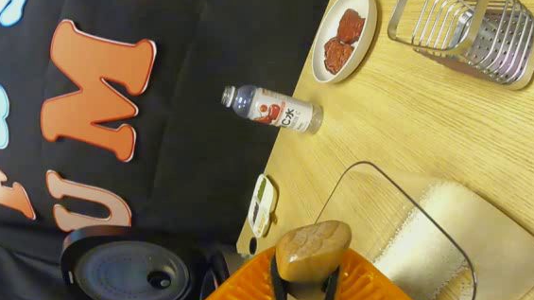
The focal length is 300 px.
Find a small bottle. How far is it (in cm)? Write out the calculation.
Pixel: (262, 105)
Edges: (223, 94), (320, 123)
Span in pixels = sqrt((320 - 223)**2 + (123 - 94)**2) = 101 px
True span ~ 18.7 cm
Distance from the camera = focal length * true span / span in pixels = 300 * 18.7 / 101 = 55.5 cm
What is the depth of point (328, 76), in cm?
56.5
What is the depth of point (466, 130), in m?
0.27
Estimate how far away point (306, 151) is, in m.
0.63
